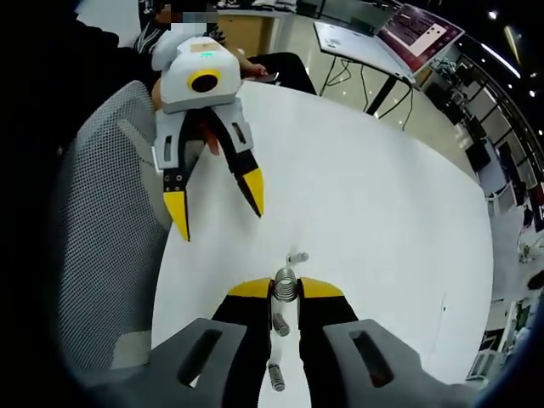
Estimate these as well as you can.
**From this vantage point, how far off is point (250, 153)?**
Estimated at 0.174 meters.

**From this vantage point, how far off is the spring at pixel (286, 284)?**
Estimated at 0.111 meters.

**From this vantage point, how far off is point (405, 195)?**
Estimated at 0.321 meters.

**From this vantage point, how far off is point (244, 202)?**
Estimated at 0.262 meters.

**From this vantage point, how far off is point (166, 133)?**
Estimated at 0.131 meters.

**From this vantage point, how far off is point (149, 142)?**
Estimated at 0.189 meters.

